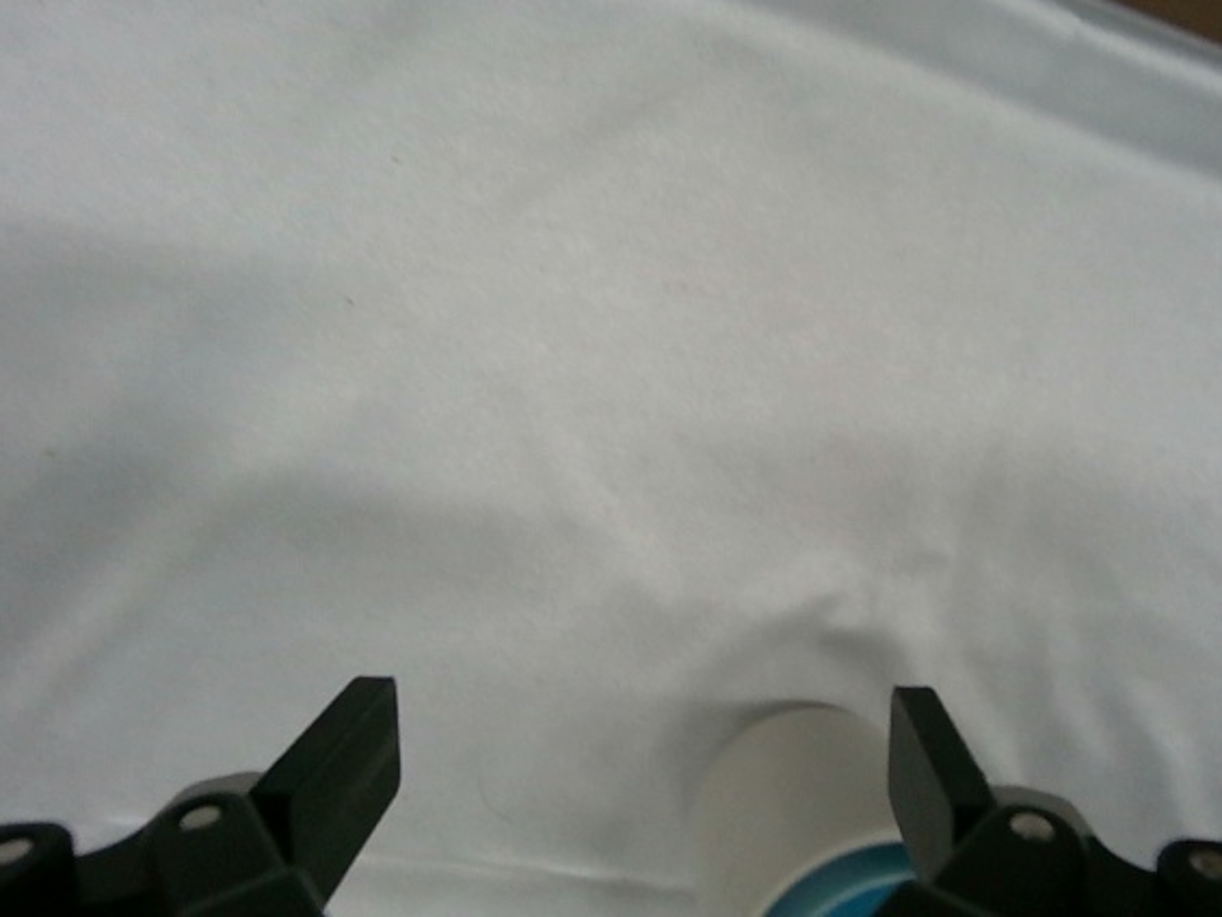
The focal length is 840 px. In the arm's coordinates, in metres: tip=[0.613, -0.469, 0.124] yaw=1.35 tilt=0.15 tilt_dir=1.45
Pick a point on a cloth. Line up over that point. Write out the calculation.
Cloth: at (632, 316)
Where the gripper would land: (613, 565)
Error right in the image ≈ 0.009 m
Error up in the image ≈ 0.084 m
Image right, in the arm's axes = (cos(yaw), sin(yaw)) = (cos(1.35), sin(1.35)) = (0.219, 0.976)
Image up, in the arm's axes = (-sin(yaw), cos(yaw)) = (-0.976, 0.219)
Move = error right · image right + error up · image up = 0.009 · (0.219, 0.976) + 0.084 · (-0.976, 0.219) = (-0.080, 0.027) m
New position = tip + move = (0.613, -0.469) + (-0.080, 0.027) = (0.533, -0.442) m
Length of the move = √((-0.080)² + 0.027²) = 0.084 m
Lined up already (within 0.02 m)? 0.084 ≥ 0.02, so no
